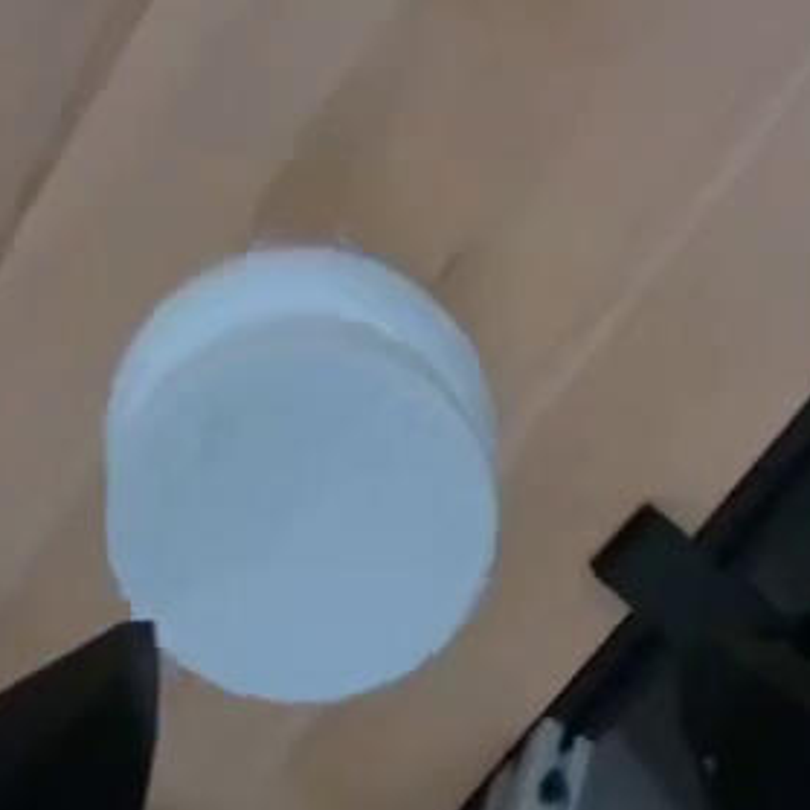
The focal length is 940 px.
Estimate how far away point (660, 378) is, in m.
0.268
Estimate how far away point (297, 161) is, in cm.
23.7
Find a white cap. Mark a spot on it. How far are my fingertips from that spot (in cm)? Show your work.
Where the fingertips would meet: at (433, 669), depth ≈ 11.0 cm
White cap: at (303, 407), depth ≈ 12.8 cm
Forward = object depth - fingertip depth = 12.8 - 11.0 = 1.8 cm
Right of the fingertips ≈ -1.6 cm
Down from the fingertips ≈ -3.2 cm
Total distance = √(forward² + right² + down²) = √(1.8² + (-1.6)² + (-3.2)²) = 4.0 cm
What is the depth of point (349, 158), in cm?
23.8
